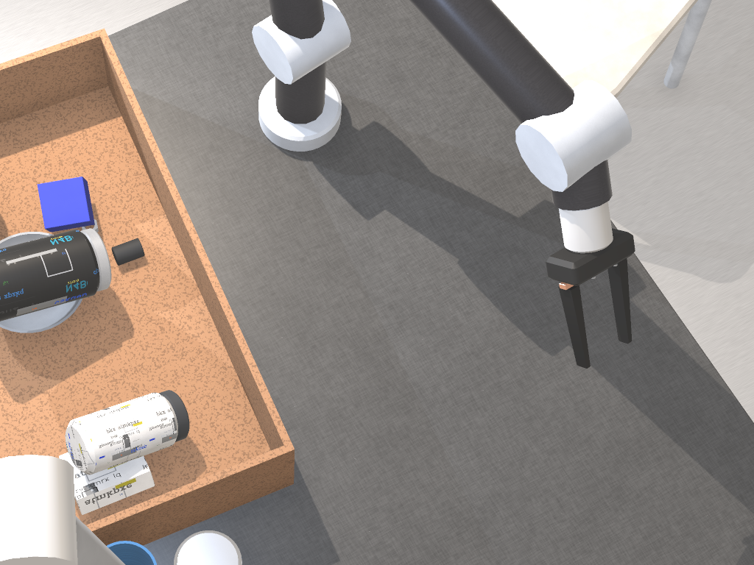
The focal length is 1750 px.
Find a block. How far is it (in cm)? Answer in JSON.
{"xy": [65, 204], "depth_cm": 211.7}
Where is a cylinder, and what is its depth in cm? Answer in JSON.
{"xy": [127, 251], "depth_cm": 214.5}
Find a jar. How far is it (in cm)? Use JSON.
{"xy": [127, 431], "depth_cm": 197.3}
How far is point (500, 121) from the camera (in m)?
2.281
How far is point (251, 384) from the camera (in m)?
2.020
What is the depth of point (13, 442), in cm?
205.8
